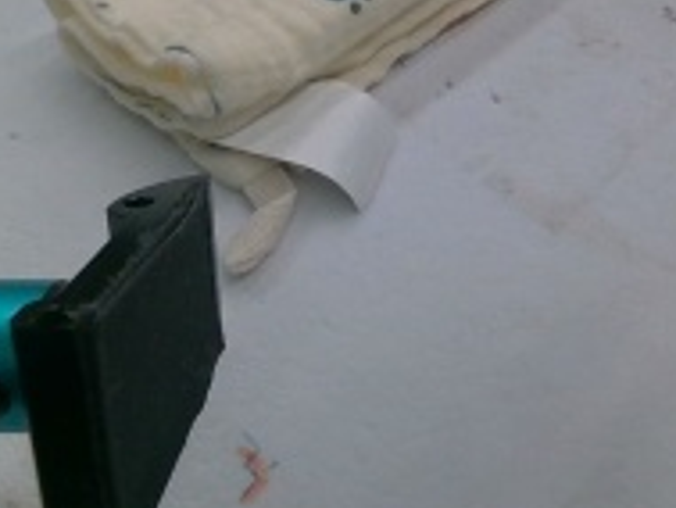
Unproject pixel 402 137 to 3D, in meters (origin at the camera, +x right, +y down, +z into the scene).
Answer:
(0.018, -0.031, 0.206)

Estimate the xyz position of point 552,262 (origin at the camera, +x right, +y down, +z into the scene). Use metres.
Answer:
(0.051, 0.002, 0.183)

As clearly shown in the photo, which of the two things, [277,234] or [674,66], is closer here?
[277,234]

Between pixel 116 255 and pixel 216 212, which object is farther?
pixel 216 212

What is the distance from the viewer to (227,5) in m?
0.194

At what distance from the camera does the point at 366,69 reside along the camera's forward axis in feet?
0.698

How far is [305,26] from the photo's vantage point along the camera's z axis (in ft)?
0.626

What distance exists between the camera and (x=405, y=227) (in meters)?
0.189

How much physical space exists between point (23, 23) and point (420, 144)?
0.412 feet

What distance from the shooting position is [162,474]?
0.086 meters

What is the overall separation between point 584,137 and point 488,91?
0.030m

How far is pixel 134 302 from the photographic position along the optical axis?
7.9 centimetres

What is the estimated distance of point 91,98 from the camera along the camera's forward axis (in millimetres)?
215

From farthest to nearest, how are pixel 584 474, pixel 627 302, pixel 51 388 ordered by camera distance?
pixel 627 302 > pixel 584 474 > pixel 51 388

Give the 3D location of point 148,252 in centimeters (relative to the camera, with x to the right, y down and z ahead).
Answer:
(-2.0, 0.0, 8.4)

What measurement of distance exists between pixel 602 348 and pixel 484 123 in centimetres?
7.1

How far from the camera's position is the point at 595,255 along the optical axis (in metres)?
0.183

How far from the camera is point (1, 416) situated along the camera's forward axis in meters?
0.080

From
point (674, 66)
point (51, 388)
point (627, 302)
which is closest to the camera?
point (51, 388)

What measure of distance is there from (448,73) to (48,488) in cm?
17.3

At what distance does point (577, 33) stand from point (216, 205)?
12.4cm

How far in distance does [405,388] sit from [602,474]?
43 mm
